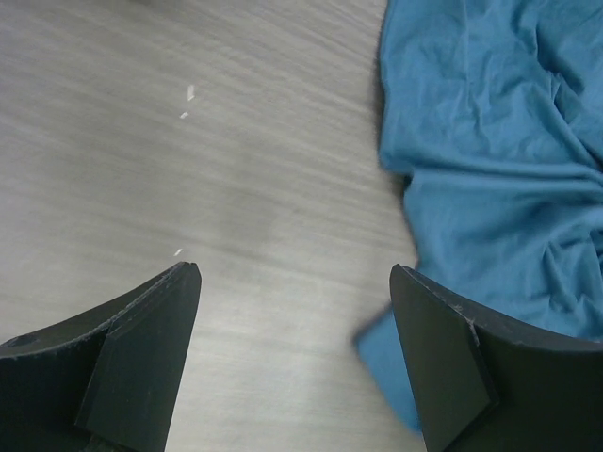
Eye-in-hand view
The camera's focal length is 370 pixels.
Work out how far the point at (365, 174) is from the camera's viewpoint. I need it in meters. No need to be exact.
~0.32 meters
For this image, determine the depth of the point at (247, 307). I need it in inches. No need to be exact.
~11 inches
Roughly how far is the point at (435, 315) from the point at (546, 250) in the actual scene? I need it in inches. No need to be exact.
~15 inches
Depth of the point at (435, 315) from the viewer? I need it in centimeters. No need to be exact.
~10 centimeters
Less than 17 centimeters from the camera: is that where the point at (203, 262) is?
no
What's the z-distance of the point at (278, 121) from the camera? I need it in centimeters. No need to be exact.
~30 centimeters
